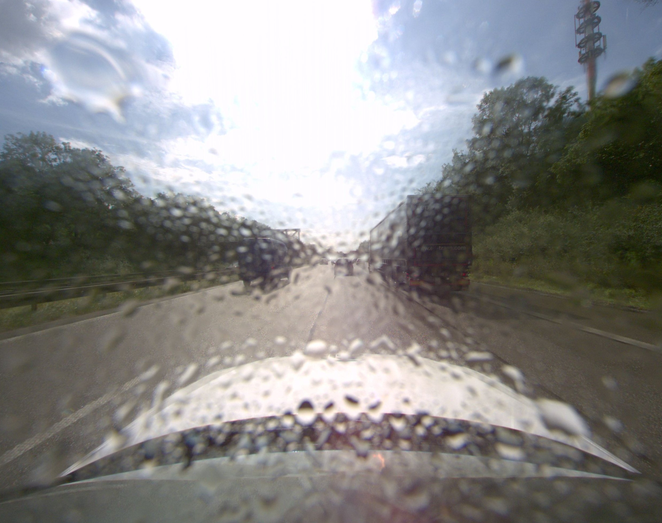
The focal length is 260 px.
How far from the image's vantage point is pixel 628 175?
17.3 m

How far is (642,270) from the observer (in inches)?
377

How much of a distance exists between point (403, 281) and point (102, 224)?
4919cm

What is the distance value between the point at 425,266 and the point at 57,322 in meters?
11.1

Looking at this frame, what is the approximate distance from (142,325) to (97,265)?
4040cm

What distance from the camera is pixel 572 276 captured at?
12467 mm

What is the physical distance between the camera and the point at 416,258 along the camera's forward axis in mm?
9564

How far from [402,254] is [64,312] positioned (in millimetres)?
10675

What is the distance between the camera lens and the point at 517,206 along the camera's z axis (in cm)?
2368

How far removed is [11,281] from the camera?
1012 inches

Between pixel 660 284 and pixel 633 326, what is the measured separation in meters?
6.26

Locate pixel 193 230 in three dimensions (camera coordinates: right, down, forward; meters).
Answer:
(-29.62, -6.64, 57.06)

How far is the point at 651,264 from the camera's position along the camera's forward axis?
29.7 ft

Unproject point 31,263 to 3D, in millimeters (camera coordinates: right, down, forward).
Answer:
(-33303, 189, 30012)

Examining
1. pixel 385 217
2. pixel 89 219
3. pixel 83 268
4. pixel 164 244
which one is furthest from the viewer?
pixel 164 244

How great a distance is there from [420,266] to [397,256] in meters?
2.44

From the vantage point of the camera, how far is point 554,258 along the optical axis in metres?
14.3

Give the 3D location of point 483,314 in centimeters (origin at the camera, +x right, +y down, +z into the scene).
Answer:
(402, 137, 675)

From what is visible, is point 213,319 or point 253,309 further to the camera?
point 253,309

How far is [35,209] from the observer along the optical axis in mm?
29854

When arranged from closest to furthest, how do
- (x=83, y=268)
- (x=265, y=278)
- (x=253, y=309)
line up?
(x=253, y=309) → (x=265, y=278) → (x=83, y=268)

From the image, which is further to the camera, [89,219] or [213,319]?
[89,219]

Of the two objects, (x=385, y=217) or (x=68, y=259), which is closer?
(x=385, y=217)
